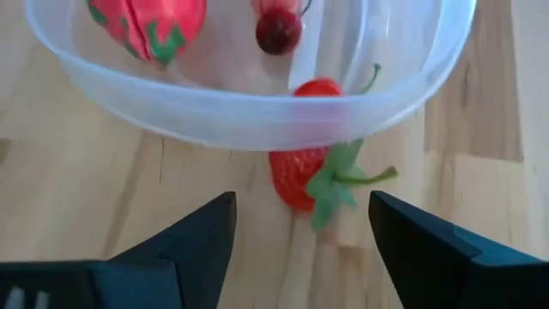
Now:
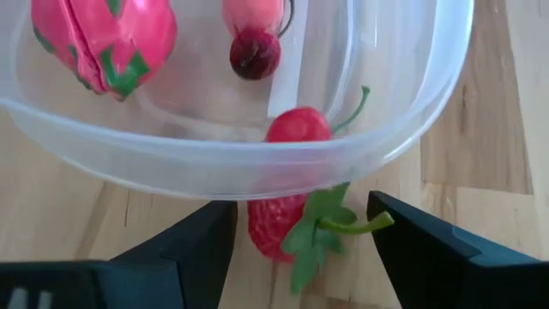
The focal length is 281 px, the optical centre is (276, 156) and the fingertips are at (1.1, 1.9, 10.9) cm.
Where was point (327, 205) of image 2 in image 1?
[342, 161]
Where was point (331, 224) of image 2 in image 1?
[346, 177]
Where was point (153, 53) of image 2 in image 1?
[189, 27]
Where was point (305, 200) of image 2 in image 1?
[324, 154]
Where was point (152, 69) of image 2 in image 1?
[187, 42]
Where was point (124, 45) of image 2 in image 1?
[166, 19]
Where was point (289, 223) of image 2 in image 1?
[310, 174]
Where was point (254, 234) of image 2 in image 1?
[278, 185]
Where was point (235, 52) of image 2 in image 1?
[261, 30]
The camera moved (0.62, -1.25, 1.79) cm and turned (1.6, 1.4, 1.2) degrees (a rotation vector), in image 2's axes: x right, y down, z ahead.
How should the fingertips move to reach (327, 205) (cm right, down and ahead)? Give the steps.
In image 1: (342, 161)
Lens distortion: small
With the camera's turn undone = (342, 161) rotated by (-1.6, -1.4, -1.2) degrees = (335, 168)
Shift in y = 168 - 205 = -37 px
Pixels from centre = 168 - 156 = 12 px
Depth = (focal length · move down - pixels from centre · move ahead) / shift = (281 · (-1.25) - 12 · 1.79) / (-37) = (-351.25 - 21.48) / (-37) = -372.73 / (-37) = 10.1 cm
Right of the camera = (x - centre x) · depth / focal length = (327 - 276) · 10.1 / 281 = 1.8 cm
Down from the camera = (y - centre y) · depth / focal length = (205 - 156) · 10.1 / 281 = 1.8 cm
Offset = (right, down, depth) - fingertips = (1.8, 1.8, 10.1) - (1.1, 1.9, 10.9) = (0.7, -0.1, -0.8) cm
Is that point where the fingertips would close? yes
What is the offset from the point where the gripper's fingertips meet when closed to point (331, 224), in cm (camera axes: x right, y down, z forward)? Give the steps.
In image 1: (346, 177)
Lens distortion: small
With the camera's turn undone = (346, 177) rotated by (-1.6, -1.4, -1.2) degrees = (339, 183)
Shift in y = 183 - 224 = -41 px
Pixels from centre = 183 - 156 = 27 px
Depth = (focal length · move down - pixels from centre · move ahead) / shift = (281 · (-1.25) - 27 · 1.79) / (-41) = (-351.25 - 48.33) / (-41) = -399.58 / (-41) = 9.7 cm
Right of the camera = (x - centre x) · depth / focal length = (331 - 276) · 9.7 / 281 = 1.9 cm
Down from the camera = (y - centre y) · depth / focal length = (224 - 156) · 9.7 / 281 = 2.3 cm
Offset = (right, down, depth) - fingertips = (1.9, 2.3, 9.7) - (1.1, 1.9, 10.9) = (0.8, 0.4, -1.2) cm
Is that point where the fingertips would close? yes
